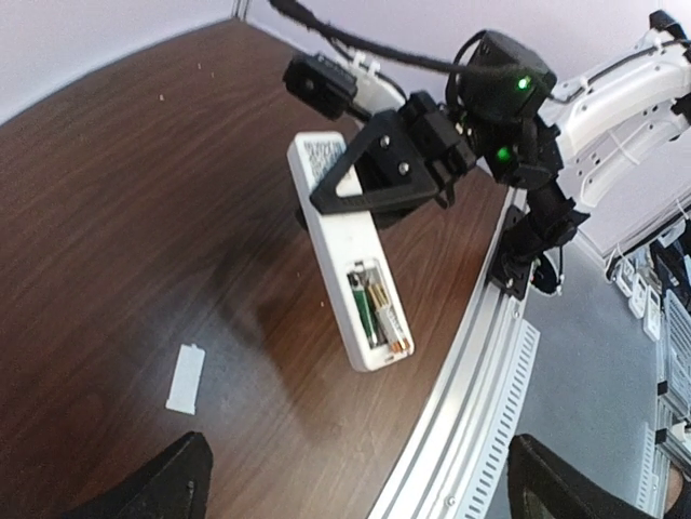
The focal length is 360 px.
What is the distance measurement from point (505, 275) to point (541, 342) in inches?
4.51

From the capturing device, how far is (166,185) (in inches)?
15.36

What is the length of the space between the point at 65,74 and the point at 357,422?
70.1 cm

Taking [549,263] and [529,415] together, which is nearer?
[529,415]

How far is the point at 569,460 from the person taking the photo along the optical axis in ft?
1.30

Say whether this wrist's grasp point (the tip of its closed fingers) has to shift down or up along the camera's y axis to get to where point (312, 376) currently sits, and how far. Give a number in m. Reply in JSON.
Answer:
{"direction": "down", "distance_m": 0.051}

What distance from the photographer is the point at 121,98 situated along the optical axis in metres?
0.43

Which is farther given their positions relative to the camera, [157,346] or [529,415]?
[529,415]

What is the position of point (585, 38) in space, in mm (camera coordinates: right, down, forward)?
(394, -396, 447)

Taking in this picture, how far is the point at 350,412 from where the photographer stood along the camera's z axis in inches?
13.46

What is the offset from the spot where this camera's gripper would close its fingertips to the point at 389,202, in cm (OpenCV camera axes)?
(2.0, -9.4, 12.3)

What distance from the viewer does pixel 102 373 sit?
0.890 feet

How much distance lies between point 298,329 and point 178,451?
0.29 m

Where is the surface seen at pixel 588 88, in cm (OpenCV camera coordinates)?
(22.1, -17.2, 26.5)

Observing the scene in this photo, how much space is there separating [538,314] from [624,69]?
1.214 feet

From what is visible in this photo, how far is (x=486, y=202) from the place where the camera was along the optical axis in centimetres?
59.6

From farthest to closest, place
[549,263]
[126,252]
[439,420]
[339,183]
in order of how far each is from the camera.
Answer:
1. [549,263]
2. [439,420]
3. [126,252]
4. [339,183]

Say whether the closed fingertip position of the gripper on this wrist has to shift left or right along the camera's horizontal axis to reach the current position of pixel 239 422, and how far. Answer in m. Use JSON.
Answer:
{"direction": "left", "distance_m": 0.106}

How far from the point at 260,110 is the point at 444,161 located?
392 millimetres

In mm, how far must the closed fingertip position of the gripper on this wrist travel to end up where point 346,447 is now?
258

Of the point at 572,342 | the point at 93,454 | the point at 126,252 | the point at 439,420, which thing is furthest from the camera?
the point at 572,342

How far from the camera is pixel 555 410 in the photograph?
0.43 m

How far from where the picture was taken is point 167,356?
0.30m

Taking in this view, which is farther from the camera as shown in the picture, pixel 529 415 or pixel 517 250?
pixel 517 250

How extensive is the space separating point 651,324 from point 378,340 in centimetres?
77.0

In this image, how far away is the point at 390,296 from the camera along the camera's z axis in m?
0.21

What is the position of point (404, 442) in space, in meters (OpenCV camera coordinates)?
(0.051, 0.177, 0.345)
